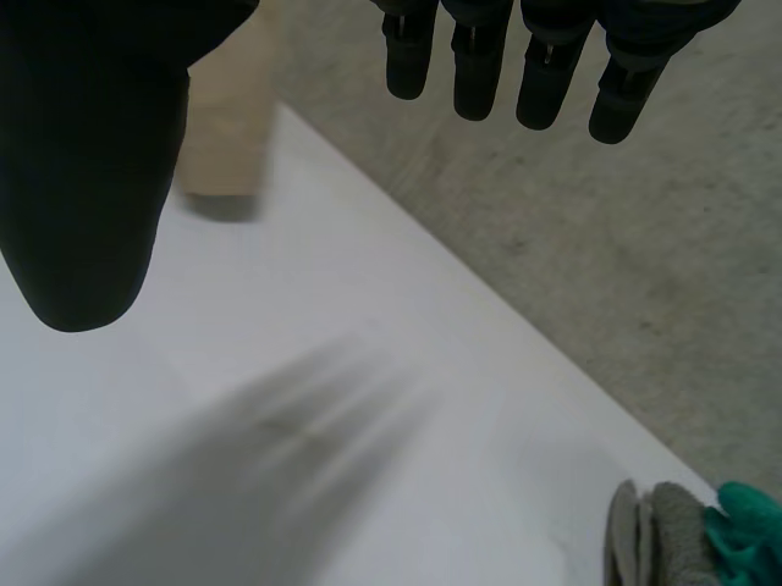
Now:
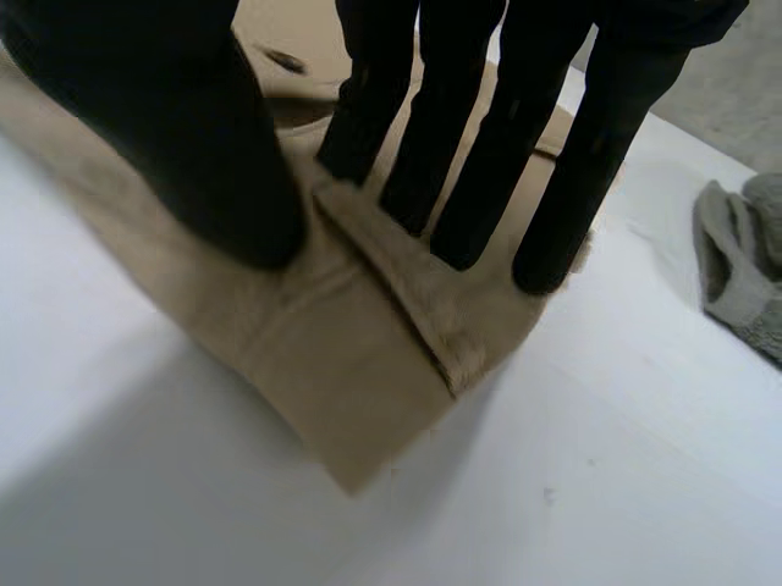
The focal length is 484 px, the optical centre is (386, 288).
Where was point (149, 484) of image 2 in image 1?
out of view
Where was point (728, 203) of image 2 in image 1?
[637, 512]
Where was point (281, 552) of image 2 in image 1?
out of view
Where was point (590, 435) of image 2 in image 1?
out of view
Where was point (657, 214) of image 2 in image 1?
[577, 515]
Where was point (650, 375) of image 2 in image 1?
out of view
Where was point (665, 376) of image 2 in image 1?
out of view
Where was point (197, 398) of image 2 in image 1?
out of view
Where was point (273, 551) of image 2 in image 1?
out of view
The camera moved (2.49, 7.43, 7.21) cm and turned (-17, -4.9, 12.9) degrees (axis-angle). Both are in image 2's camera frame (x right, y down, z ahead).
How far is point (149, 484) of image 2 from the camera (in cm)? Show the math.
In image 1: out of view, so can't triangulate
Estimated depth ≈ 10.2 cm
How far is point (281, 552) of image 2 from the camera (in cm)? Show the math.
In image 1: out of view, so can't triangulate
Estimated depth ≈ 10.2 cm
